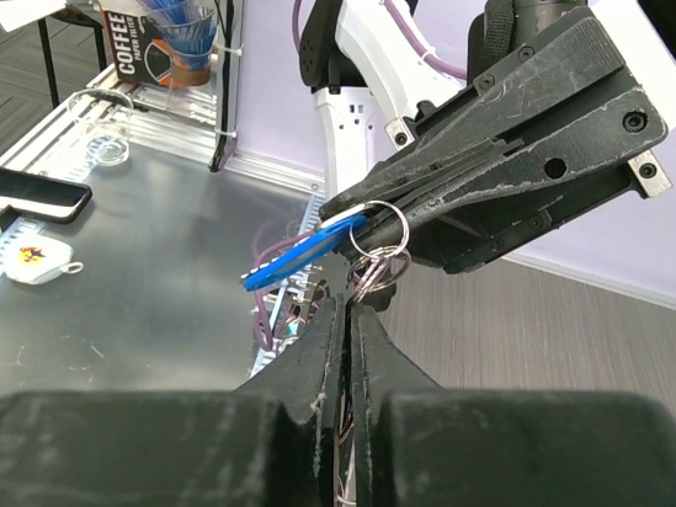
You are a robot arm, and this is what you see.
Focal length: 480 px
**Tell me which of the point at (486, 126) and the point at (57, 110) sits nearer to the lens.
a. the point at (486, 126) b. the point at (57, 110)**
a. the point at (486, 126)

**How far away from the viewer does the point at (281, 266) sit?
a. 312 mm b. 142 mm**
b. 142 mm

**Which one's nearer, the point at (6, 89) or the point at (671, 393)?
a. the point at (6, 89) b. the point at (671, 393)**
b. the point at (671, 393)

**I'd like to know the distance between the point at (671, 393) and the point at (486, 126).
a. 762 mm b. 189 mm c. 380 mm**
a. 762 mm

